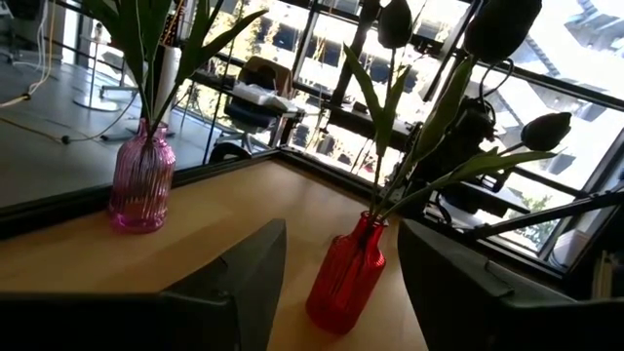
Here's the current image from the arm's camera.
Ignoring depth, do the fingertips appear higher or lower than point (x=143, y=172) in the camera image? lower
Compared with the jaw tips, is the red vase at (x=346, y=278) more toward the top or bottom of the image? bottom
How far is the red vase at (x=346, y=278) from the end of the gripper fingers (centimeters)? 22.7
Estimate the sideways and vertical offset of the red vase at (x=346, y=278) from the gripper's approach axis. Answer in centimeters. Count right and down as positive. [2.1, 14.9]
